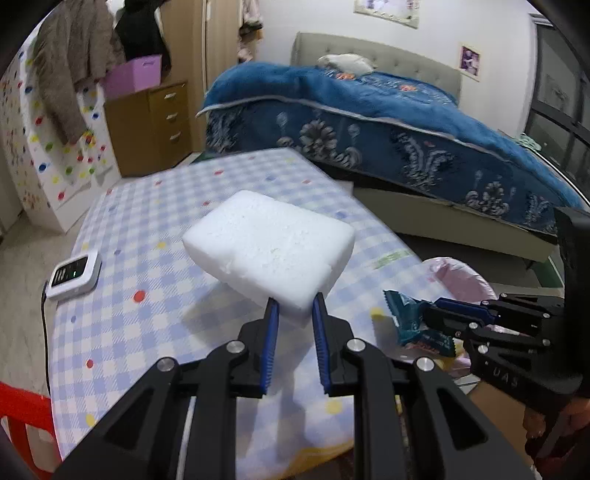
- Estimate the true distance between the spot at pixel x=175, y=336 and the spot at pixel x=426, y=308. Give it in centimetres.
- Straight line: 21.1 centimetres.
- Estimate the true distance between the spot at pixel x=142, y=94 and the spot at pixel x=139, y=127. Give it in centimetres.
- Straight line: 22.2 centimetres.
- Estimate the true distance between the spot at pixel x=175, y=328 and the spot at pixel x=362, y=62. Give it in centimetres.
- Straight line: 227.1 centimetres.
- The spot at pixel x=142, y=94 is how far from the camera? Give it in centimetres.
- Around 84.5 centimetres.
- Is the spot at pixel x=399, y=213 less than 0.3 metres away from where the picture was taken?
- no
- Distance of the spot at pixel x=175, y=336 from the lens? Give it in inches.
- The depth is 6.5 inches.
